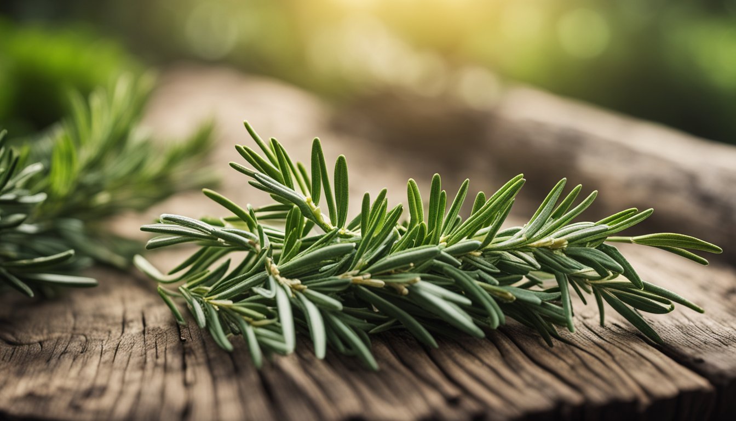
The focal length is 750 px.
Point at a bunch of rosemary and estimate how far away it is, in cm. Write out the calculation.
Position in the image: (395, 264)
Edges: (134, 260), (718, 250)
Size in pixels = sqrt((718 - 134)**2 + (260 - 250)**2) = 584 px
Physical size ~ 14.5 cm
Depth = focal length * physical size / size in pixels = 750 * 14.5 / 584 = 18.6 cm
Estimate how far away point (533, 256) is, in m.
0.192
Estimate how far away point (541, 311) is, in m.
0.190
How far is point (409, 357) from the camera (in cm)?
18.0
